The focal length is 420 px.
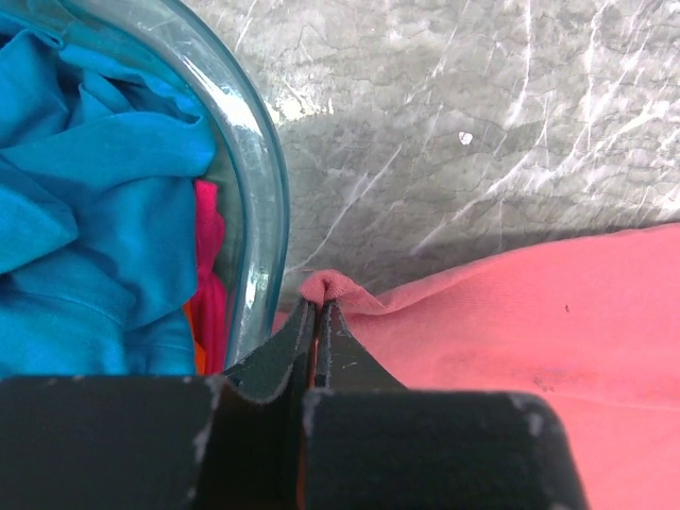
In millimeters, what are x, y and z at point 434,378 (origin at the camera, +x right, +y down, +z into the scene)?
(55, 70, 240)

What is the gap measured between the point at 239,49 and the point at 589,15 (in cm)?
17.1

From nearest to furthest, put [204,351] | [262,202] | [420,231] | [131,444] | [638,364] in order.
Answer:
[131,444]
[262,202]
[204,351]
[420,231]
[638,364]

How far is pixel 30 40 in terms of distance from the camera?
15.1cm

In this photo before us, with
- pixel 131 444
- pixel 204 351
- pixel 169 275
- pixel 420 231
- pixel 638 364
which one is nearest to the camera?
pixel 131 444

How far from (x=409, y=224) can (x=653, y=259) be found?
140mm

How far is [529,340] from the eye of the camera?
0.786ft

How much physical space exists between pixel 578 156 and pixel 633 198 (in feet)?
0.14

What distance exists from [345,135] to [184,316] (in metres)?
0.12

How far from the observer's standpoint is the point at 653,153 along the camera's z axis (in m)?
0.22

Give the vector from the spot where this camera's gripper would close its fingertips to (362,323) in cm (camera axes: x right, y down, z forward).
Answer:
(1.9, 1.7, 7.3)

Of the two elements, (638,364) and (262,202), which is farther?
(638,364)

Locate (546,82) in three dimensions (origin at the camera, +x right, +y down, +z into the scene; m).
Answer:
(0.105, -0.089, 0.208)

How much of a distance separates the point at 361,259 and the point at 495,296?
7.7 cm

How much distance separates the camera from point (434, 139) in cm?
21.2

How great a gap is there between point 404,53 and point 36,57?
0.15 metres

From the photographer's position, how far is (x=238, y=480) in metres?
0.05

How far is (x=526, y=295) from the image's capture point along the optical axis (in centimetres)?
23.1

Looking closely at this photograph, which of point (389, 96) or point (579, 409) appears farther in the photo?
point (579, 409)

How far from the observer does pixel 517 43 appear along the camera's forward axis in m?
0.20

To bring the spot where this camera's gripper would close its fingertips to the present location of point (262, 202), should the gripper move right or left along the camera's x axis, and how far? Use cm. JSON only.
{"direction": "left", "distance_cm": 1.8}

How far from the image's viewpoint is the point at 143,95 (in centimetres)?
16.9

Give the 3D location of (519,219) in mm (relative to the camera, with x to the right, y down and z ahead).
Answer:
(99, -21, 226)

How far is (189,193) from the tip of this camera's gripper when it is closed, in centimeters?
8.0

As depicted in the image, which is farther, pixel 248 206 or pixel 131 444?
pixel 248 206

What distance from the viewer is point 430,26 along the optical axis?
19.8 cm

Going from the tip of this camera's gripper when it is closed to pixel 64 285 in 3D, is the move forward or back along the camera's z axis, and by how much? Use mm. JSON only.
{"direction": "back", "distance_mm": 23}
